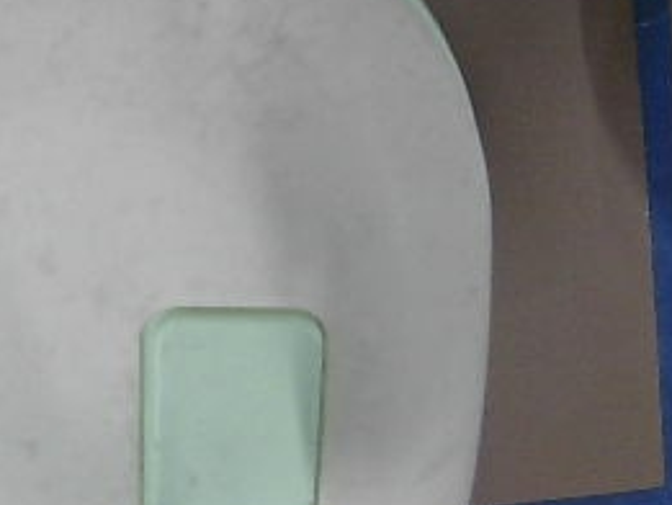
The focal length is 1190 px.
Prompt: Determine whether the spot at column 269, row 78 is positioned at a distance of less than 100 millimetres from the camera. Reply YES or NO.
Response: NO

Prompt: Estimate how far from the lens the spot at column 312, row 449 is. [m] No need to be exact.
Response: approximately 0.18 metres

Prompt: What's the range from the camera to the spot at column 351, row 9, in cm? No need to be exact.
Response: approximately 16 centimetres

